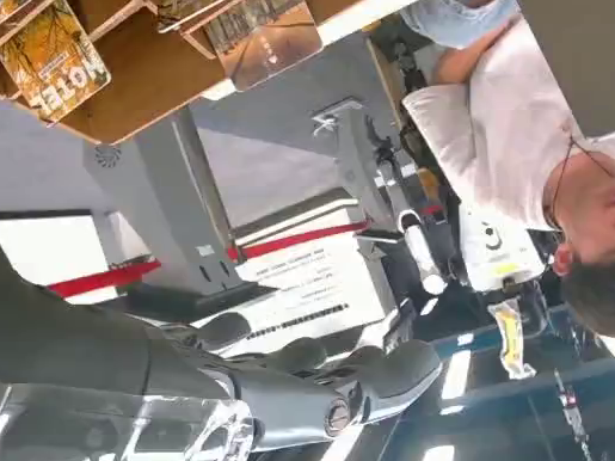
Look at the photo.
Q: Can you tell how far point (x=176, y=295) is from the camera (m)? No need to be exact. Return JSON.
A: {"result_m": 1.4}
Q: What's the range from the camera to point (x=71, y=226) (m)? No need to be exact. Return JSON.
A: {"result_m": 3.5}
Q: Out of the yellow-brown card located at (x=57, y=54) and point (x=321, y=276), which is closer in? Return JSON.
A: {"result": "yellow-brown card located at (x=57, y=54)"}
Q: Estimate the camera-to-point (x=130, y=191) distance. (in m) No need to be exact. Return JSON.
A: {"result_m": 1.4}
